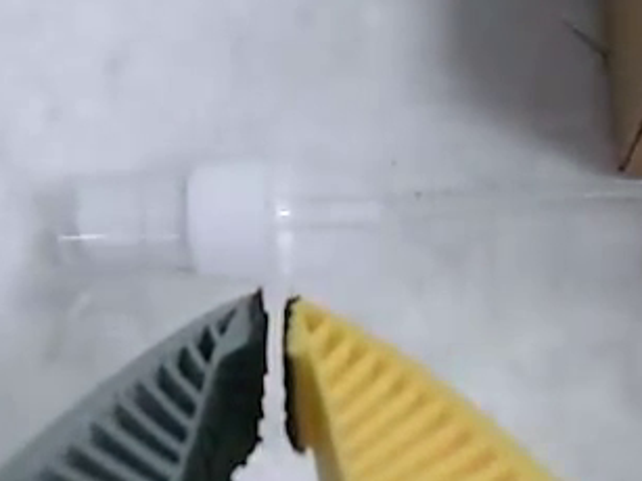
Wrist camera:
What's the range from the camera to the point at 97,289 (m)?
0.188m
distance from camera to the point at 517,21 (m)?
0.206m
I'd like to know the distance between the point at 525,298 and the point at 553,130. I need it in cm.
3.8cm
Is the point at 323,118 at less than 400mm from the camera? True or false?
true
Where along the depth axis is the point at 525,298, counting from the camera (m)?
0.182m
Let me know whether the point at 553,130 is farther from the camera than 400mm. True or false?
false
